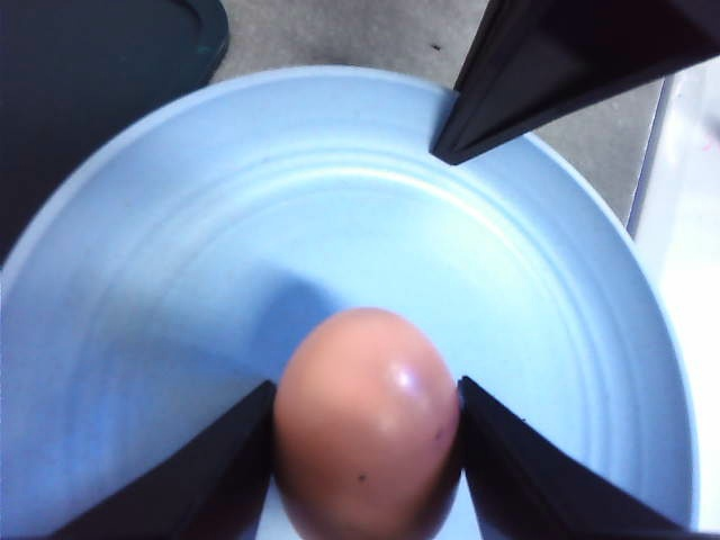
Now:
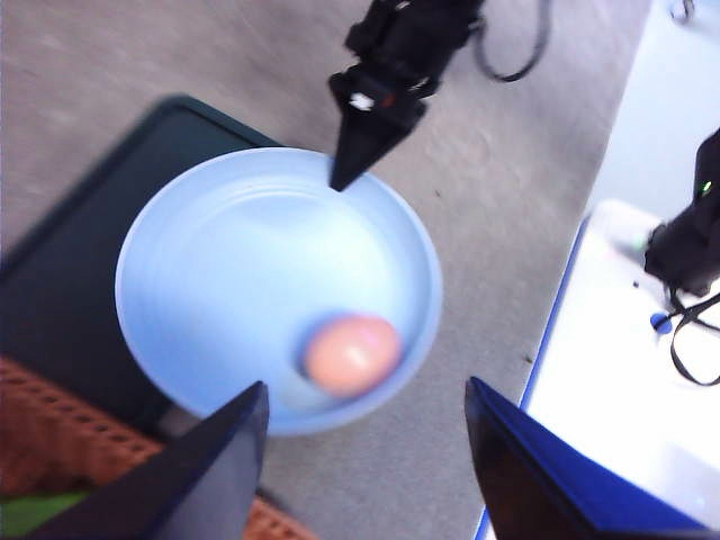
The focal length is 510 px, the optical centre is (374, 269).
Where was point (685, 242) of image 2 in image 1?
out of view
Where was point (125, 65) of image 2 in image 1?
out of view
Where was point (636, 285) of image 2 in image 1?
out of view
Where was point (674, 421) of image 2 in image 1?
out of view
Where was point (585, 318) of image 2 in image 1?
[672, 248]
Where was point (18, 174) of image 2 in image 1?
out of view
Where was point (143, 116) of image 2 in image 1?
out of view
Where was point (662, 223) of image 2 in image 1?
out of view
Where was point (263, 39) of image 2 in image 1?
out of view
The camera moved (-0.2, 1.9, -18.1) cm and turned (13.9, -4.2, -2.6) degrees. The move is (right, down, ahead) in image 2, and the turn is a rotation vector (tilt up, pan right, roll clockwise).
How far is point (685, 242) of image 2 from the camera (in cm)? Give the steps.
Match in image 1: out of view, so can't triangulate
Depth by eye ≈ 42.1 cm
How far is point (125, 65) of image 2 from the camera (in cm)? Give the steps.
Match in image 1: out of view, so can't triangulate
Depth by eye ≈ 48.5 cm
